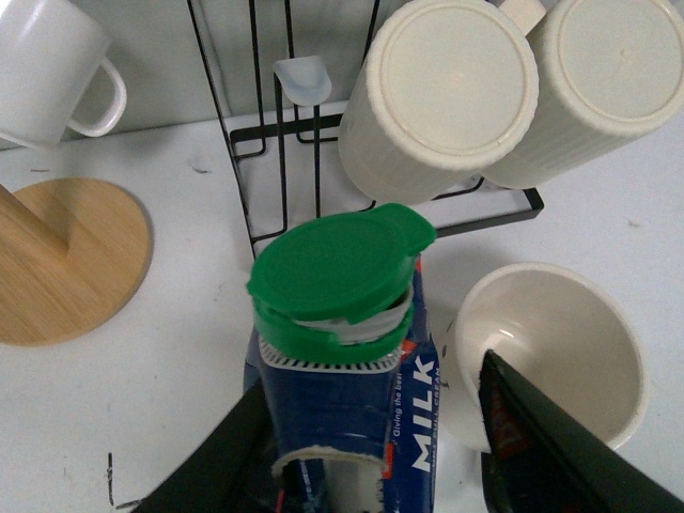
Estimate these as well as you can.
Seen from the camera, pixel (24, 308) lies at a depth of 26.6 centimetres.
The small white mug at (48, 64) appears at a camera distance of 18.9 centimetres.
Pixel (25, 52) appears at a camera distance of 18.2 centimetres.
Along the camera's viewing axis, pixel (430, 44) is 17.2 centimetres out.
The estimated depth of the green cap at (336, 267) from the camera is 7.2 centimetres.
